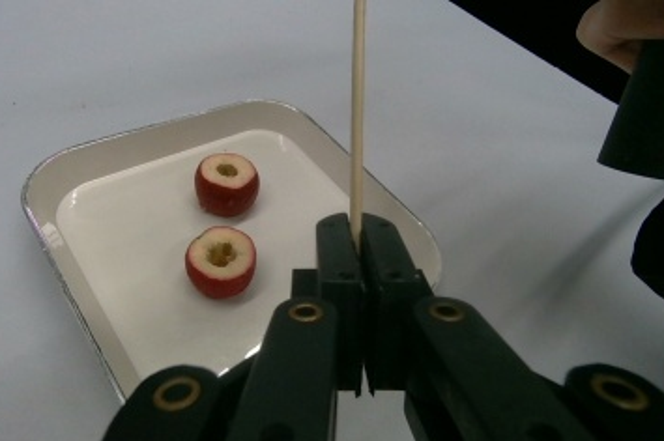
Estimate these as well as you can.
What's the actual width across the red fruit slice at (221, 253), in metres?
Looks like 0.027 metres.
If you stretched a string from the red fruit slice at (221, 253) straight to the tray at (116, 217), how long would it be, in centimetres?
About 5.8 centimetres, straight-line.
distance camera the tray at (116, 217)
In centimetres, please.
Around 18.9 centimetres.
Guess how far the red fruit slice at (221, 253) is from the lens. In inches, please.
It's roughly 6.8 inches from the lens.
